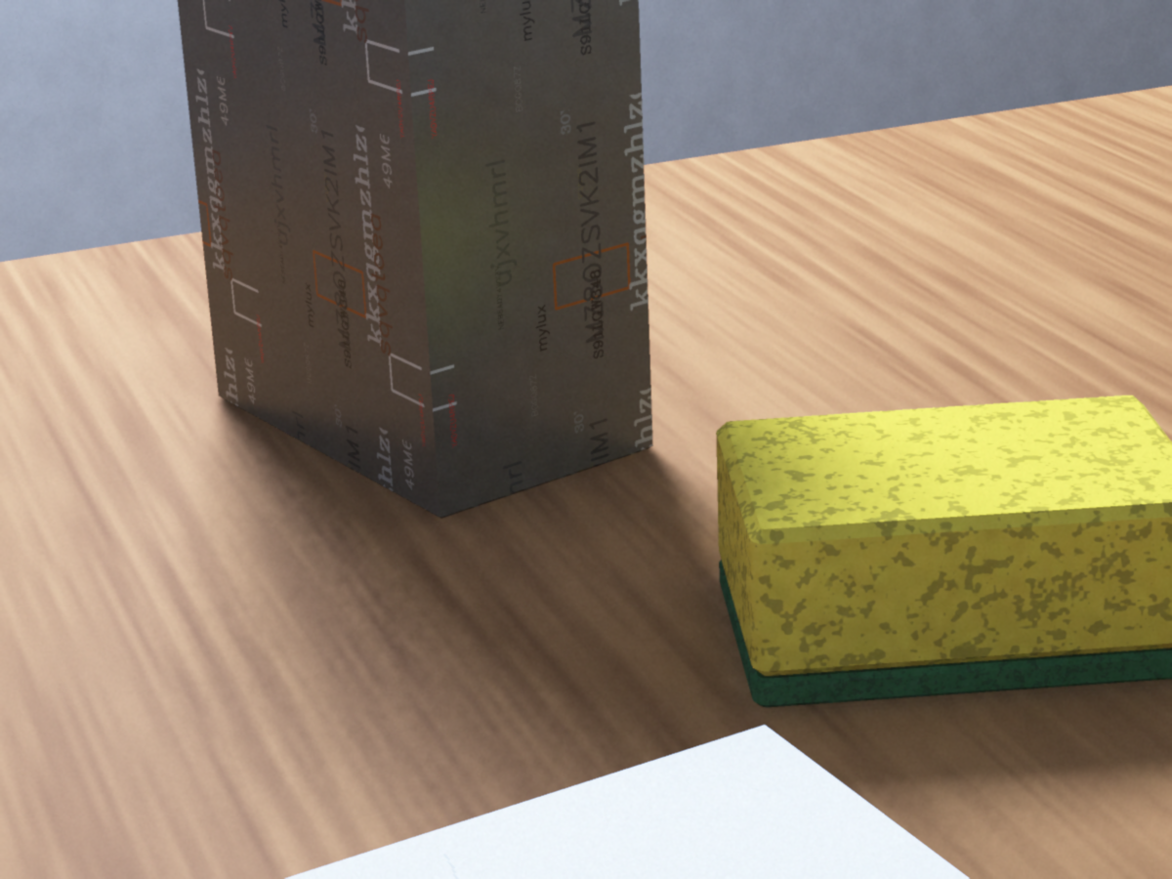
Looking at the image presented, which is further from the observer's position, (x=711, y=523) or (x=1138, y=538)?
(x=711, y=523)

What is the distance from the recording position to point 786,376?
2.006ft

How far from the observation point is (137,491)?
1.843 feet

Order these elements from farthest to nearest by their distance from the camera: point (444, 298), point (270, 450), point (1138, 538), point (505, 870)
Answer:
point (270, 450)
point (444, 298)
point (1138, 538)
point (505, 870)

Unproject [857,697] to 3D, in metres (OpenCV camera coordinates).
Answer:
(0.050, 0.047, 0.457)

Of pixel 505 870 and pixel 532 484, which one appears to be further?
pixel 532 484

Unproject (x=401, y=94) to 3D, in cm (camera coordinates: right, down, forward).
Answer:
(-3.7, -7.0, 50.7)

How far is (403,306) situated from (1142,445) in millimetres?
157

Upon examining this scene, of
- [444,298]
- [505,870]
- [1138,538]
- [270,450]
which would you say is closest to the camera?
[505,870]

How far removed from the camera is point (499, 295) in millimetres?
532

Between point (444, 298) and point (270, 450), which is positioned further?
point (270, 450)

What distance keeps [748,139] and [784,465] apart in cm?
349.4

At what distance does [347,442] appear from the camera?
56.5 cm

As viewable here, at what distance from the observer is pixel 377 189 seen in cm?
52.5

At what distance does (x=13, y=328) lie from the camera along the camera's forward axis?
667 millimetres

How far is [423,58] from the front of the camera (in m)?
0.503

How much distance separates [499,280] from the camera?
531mm

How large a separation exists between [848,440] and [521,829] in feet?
0.494

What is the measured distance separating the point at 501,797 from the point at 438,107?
0.497 ft

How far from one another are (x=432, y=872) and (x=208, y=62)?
277 millimetres

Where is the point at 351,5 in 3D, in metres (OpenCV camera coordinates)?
(-0.048, -0.089, 0.514)

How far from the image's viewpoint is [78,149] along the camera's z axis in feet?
10.852

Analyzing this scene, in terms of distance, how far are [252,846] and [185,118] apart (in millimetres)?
3040
